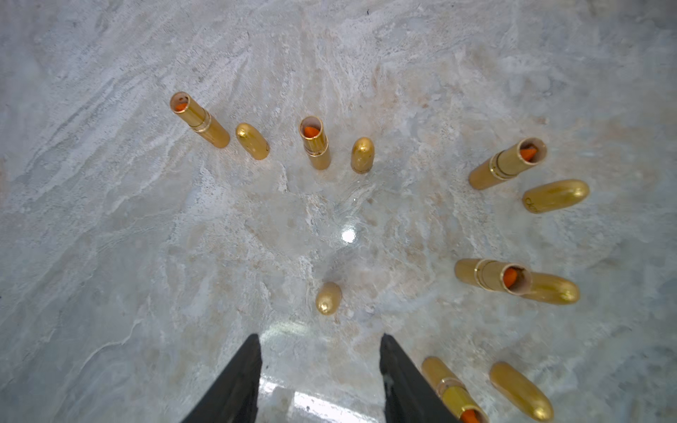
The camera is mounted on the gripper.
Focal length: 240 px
The approach-axis offset between the TCP and the loose cap at (329, 298) is 60 mm.
